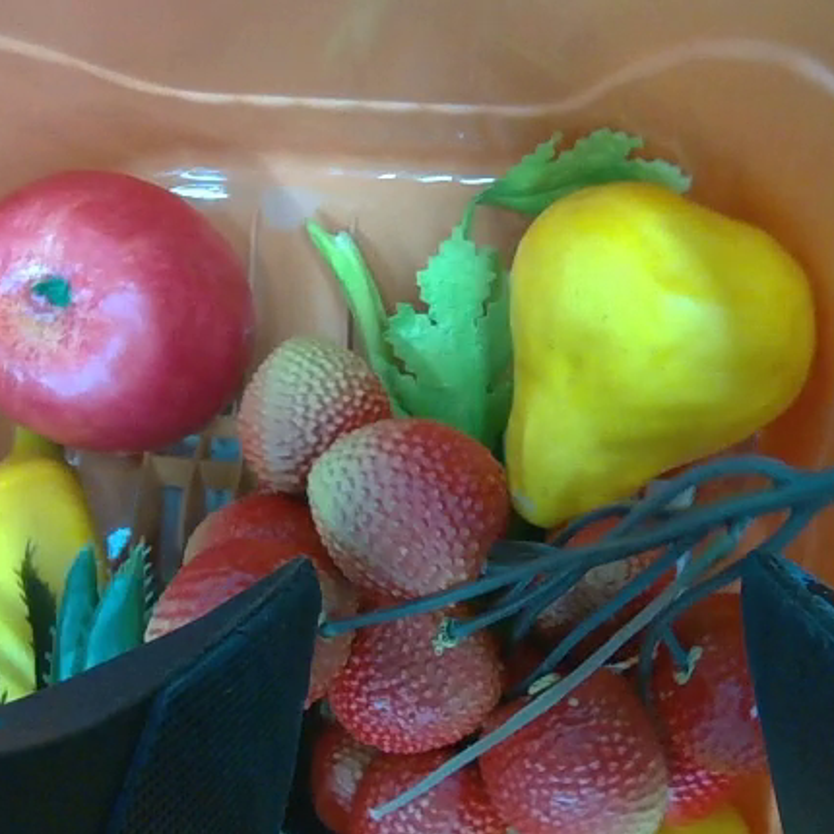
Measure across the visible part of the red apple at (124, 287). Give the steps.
Physical size ≈ 7.1 cm
Edges: (2, 410), (198, 214)
Size in the image = √((198 - 2)² + (410 - 214)²) = 277 px
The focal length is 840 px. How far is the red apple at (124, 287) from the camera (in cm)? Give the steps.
Distance = focal length × physical size / size in the image = 840 × 7.1 / 277 = 21.5 cm
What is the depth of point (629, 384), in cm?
18.3
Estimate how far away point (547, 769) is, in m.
0.168
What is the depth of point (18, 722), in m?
0.080
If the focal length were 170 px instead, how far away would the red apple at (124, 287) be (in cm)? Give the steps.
Distance = focal length × physical size / size in the image = 170 × 7.1 / 277 = 4.4 cm
